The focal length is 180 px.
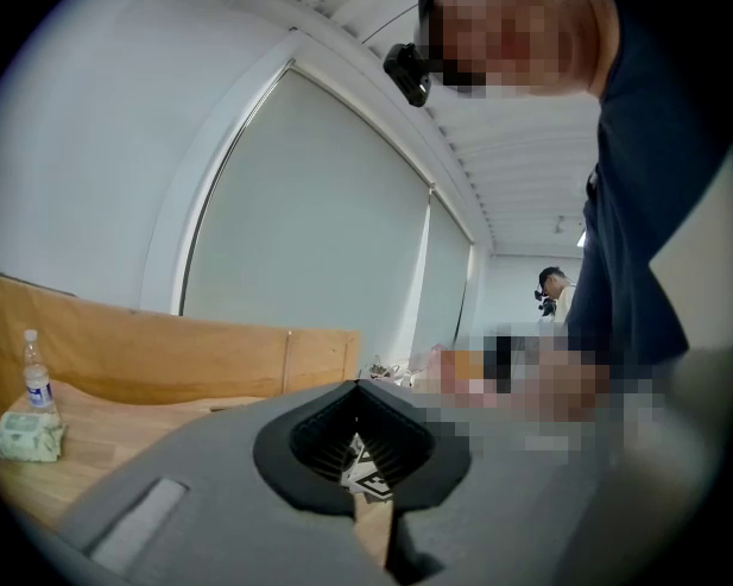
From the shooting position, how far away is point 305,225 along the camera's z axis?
3.169 ft

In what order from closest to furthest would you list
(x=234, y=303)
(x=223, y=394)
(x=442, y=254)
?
(x=223, y=394)
(x=234, y=303)
(x=442, y=254)

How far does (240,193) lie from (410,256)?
1.500 meters

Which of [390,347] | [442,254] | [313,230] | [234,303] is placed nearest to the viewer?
[234,303]

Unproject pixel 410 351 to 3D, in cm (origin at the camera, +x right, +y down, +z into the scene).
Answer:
(47.8, 63.2, 186.4)

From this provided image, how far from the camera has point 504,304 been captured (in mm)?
3169

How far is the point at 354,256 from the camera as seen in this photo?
4.089 feet

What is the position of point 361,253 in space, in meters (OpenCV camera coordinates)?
(-0.034, -0.289, 1.296)

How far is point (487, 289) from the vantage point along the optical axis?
11.231 ft

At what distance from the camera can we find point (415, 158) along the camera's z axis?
5.440 ft

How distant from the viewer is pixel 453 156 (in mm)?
1783

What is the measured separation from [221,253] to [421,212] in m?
1.913

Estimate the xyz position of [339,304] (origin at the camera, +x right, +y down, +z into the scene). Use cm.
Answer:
(-18.2, 7.9, 118.1)

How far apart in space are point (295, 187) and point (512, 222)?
372.4cm

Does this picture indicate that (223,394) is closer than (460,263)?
Yes

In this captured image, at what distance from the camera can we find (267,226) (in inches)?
31.88

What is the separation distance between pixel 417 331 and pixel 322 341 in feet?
4.462

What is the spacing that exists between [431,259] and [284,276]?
1.732 meters

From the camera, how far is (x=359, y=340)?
101.9cm

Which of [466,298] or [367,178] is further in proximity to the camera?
[466,298]

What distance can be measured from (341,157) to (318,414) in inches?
56.93

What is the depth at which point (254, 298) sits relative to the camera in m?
0.795

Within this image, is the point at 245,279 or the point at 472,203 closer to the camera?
the point at 245,279
